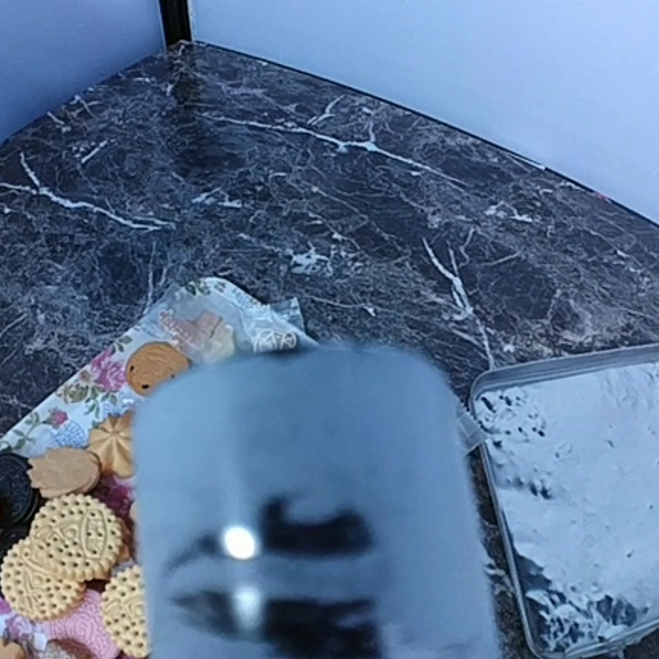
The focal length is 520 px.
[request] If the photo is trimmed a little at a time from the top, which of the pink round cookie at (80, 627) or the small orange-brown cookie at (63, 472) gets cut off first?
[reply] the small orange-brown cookie
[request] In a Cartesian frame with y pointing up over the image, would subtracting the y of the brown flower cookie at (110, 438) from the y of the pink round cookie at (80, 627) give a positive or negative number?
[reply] negative
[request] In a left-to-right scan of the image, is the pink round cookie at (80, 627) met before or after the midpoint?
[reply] before
